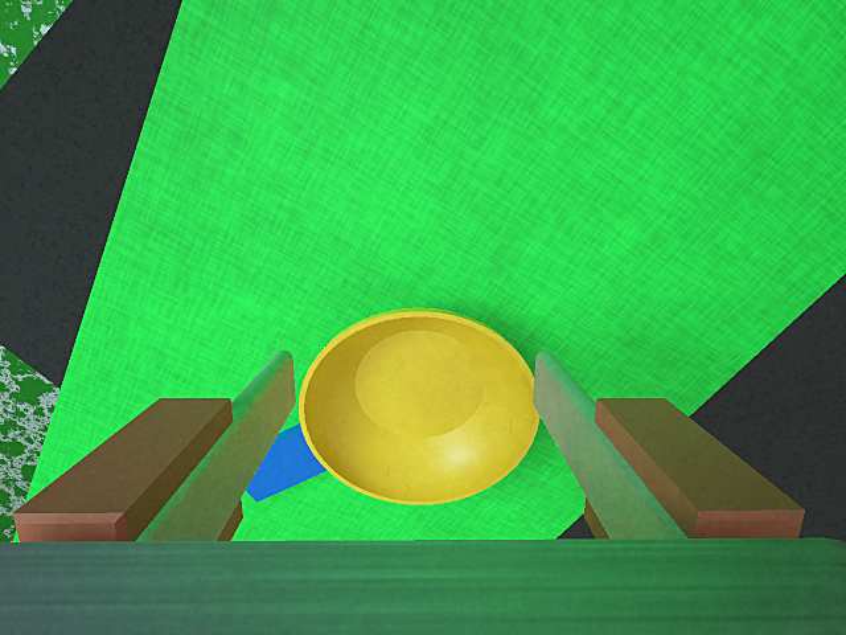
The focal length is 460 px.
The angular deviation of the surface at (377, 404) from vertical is 90°.
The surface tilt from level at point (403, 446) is 36°.
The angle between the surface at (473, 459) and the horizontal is 50°.
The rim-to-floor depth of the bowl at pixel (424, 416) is 2.8 centimeters.
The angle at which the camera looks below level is 63°.
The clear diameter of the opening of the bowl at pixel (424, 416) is 11.7 centimeters.
